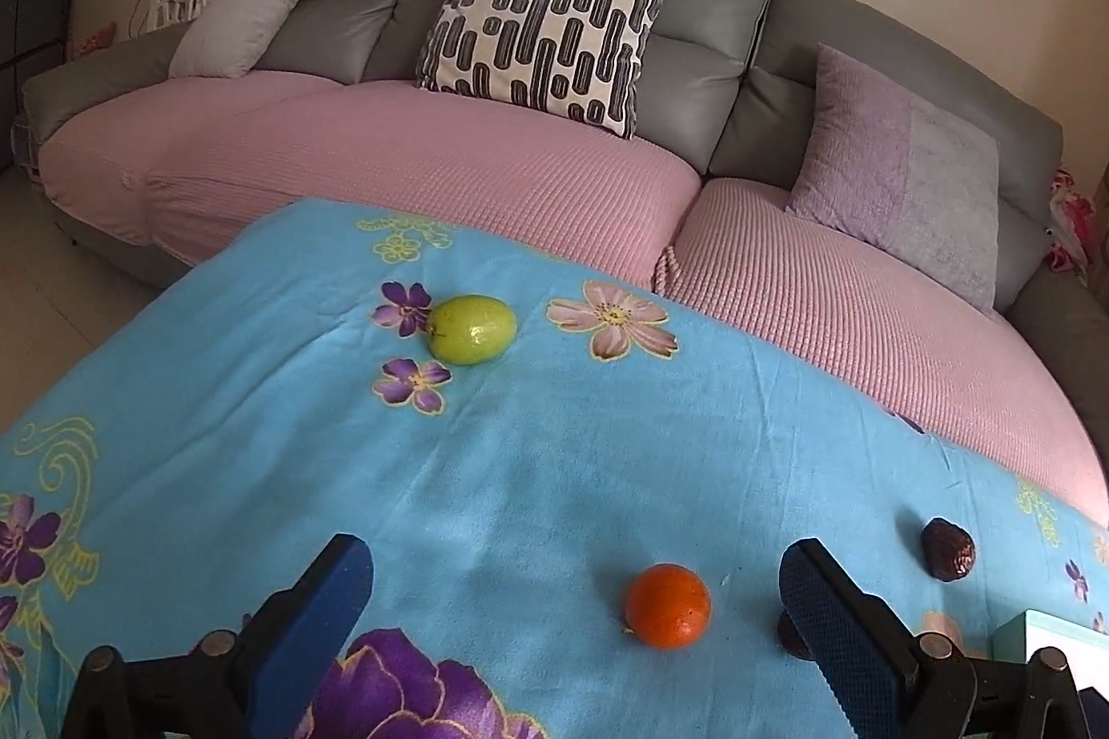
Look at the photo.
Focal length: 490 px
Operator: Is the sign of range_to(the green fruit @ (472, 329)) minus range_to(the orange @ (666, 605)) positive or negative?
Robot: positive
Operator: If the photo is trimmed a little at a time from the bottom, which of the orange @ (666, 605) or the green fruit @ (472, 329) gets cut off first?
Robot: the orange
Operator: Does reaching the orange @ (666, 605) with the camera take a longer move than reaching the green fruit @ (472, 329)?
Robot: no
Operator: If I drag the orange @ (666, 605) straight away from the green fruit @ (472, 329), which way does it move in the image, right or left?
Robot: right
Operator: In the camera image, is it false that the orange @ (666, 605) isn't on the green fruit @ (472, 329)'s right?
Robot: yes
